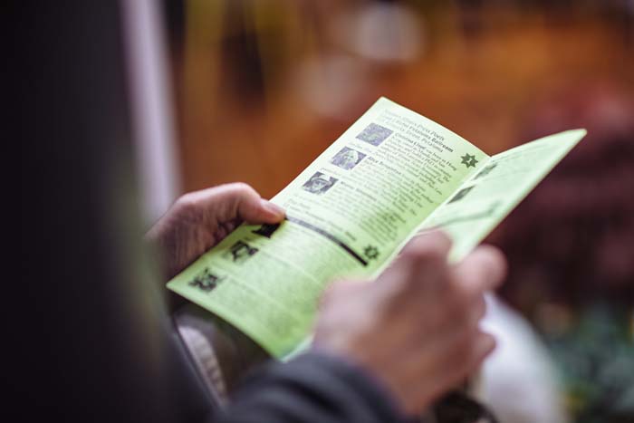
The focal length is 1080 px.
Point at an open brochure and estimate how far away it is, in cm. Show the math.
Pixel: (363, 217)
Edge pixels: (193, 301), (584, 130)
Size in the image = sqrt((584 - 193)^2 + (301 - 130)^2) = 427 px
Physical size: about 24.0 cm
Depth = focal length * physical size / size in the image = 1080 * 24.0 / 427 = 60.7 cm
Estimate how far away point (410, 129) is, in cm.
65.5
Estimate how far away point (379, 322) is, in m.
0.49
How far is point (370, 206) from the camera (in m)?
0.61
